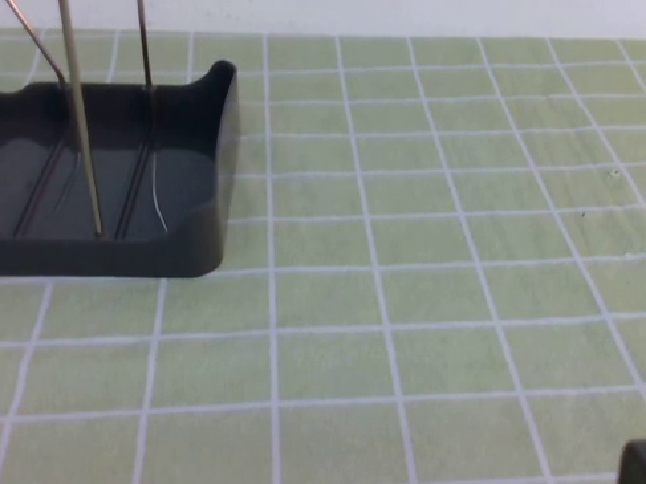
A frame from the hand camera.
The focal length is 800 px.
point (575, 112) distance from lens	20.5 in.
distant one of point (273, 271), point (374, 452)	Point (273, 271).
far object point (369, 471) vs point (157, 15)	Point (157, 15).
point (254, 476) depth from viewpoint	11.6 in.
camera range to point (332, 483)	11.6 in.
